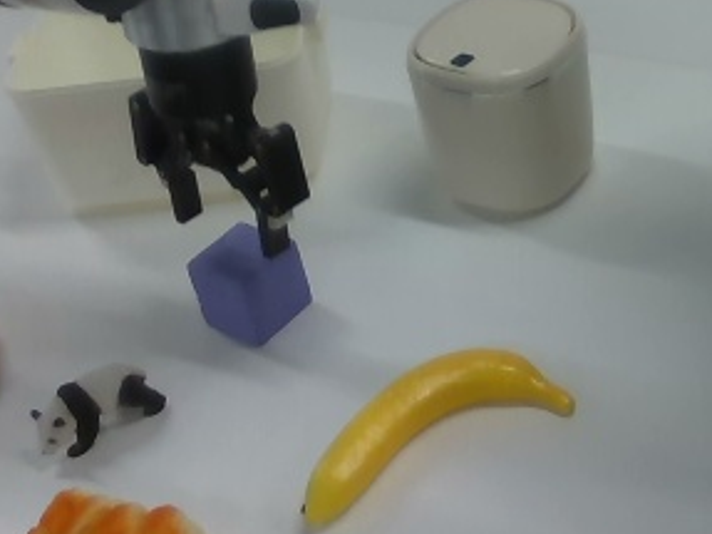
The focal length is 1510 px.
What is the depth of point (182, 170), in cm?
110.6
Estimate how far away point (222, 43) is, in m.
1.02
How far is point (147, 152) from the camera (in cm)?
109.8
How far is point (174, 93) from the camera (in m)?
1.00
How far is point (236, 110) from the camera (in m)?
1.02
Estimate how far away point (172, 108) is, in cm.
100.9
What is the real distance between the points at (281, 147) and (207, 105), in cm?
5.7
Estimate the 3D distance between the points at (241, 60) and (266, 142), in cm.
5.9
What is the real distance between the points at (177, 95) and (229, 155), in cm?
6.0
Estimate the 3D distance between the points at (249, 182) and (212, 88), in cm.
7.6
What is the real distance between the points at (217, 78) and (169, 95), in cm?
3.4
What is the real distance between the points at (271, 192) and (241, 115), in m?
0.06
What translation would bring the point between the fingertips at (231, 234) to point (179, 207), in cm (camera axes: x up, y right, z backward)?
1.9, -4.1, -1.1
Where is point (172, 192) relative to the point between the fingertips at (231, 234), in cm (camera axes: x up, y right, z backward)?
3.1, -4.4, -0.4
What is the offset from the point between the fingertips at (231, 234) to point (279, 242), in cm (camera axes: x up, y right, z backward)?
-0.2, 4.1, 4.1
